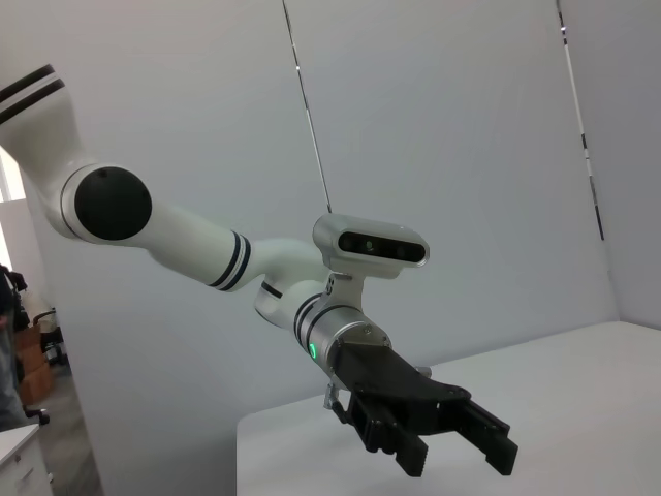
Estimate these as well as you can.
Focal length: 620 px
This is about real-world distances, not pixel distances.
A straight line from the spot at pixel <545, 65> to the spot at pixel <641, 265> would be 33 cm long.
When the spot at pixel <641, 265> and the spot at pixel <249, 441> are compared by camera distance, the farther is the spot at pixel <641, 265>.
The range from the camera to the spot at pixel <310, 371> is 93 cm.
Looking through the camera, the spot at pixel <544, 338> is about 97 cm away.
In this image, the depth of the spot at pixel <545, 65> is roughly 95 cm.
The spot at pixel <263, 148> has a depth from the camera of 90 cm.
As far as I can tell, the spot at pixel <132, 299> is 89 cm from the camera.
